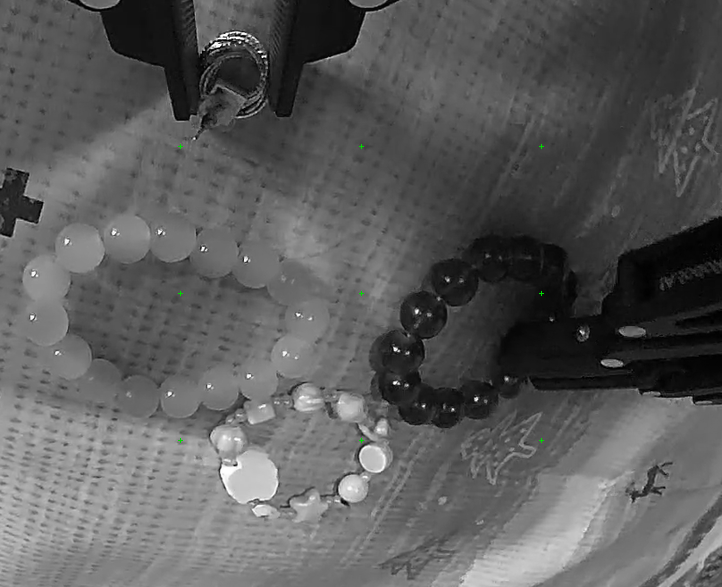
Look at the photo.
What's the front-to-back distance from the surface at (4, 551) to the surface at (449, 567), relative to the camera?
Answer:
3.8 inches
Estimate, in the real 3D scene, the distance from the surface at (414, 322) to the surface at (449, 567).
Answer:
6.3 inches
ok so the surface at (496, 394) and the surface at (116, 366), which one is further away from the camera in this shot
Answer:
The surface at (496, 394)
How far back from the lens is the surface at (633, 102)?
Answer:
6.1 inches
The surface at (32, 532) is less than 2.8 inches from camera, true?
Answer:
No
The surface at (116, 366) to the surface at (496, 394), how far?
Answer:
4.8 inches
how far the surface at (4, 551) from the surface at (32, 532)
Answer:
0.7 inches
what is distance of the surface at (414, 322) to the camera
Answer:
6.0 inches
